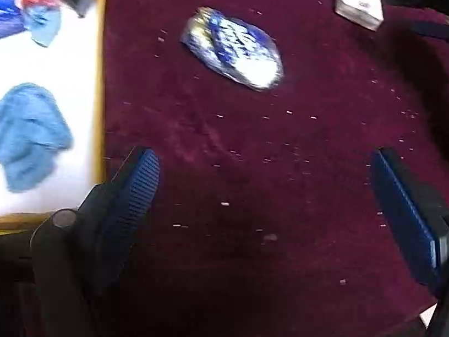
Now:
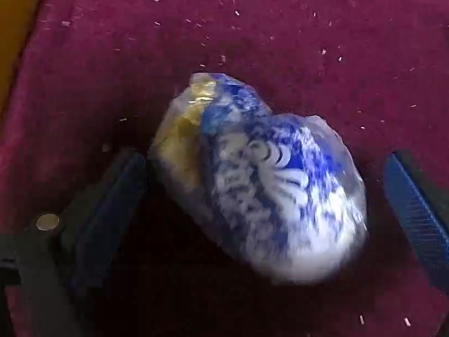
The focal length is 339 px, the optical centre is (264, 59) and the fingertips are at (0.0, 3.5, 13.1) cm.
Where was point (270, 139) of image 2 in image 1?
[240, 22]
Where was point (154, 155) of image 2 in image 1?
[186, 36]
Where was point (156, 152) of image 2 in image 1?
[188, 34]
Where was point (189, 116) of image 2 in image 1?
[203, 21]
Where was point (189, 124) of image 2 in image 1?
[201, 23]
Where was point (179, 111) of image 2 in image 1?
[195, 20]
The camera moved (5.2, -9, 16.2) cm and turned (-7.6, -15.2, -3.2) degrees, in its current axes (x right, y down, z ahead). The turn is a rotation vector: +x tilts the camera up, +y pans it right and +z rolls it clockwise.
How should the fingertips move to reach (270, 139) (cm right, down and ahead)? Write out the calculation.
Match in image 1: (240, 22)
Lens distortion: small
Without the rotation = (240, 22) rotated by (7.6, 15.2, 3.2) degrees = (335, -25)
Disparity in y = -25 - 139 = -164 px
Pixels from centre = -25 - 59 = -84 px
Depth = (focal length * move down - pixels from centre * move ahead) / disparity = (339 * (-9) - (-84) * 16.2) / (-164) = (-3051 - (-1360.8)) / (-164) = -1690.2 / (-164) = 10.3 cm
Right of the camera = (x - centre x) * depth / focal length = (270 - 264) * 10.3 / 339 = 0.2 cm
Down from the camera = (y - centre y) * depth / focal length = (139 - 59) * 10.3 / 339 = 2.4 cm
Offset = (right, down, depth) - fingertips = (0.2, 2.4, 10.3) - (0.0, 3.5, 13.1) = (0.2, -1.1, -2.8) cm
Between the fingers? maybe
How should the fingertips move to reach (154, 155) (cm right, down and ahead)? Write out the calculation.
Match in image 1: (186, 36)
Lens distortion: noticeable, but triangulation still works here
Without the rotation = (186, 36) rotated by (7.6, 15.2, 3.2) degrees = (279, -11)
Disparity in y = -11 - 155 = -166 px
Pixels from centre = -11 - 59 = -70 px
Depth = (focal length * move down - pixels from centre * move ahead) / disparity = (339 * (-9) - (-70) * 16.2) / (-166) = (-3051 - (-1134)) / (-166) = -1917 / (-166) = 11.5 cm
Right of the camera ≈ -4.0 cm
Down from the camera ≈ 3.5 cm
Offset = (right, down, depth) - fingertips = (-4.0, 3.5, 11.5) - (0.0, 3.5, 13.1) = (-4.0, 0.0, -1.6) cm
Between the fingers? maybe
